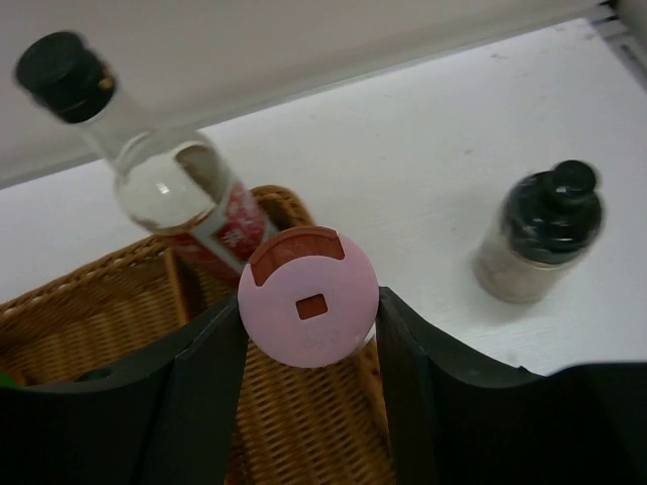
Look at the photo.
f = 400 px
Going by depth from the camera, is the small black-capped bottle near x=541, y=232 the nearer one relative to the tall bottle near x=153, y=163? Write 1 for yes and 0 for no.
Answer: 0
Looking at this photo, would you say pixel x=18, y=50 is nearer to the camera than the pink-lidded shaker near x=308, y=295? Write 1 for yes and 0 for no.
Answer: 0
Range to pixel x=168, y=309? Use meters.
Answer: 0.377 m
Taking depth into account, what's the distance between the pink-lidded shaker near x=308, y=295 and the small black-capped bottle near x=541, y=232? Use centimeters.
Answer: 17.2 cm
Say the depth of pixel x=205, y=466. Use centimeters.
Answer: 9.2 cm
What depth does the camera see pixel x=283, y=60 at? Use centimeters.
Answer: 46.7 cm
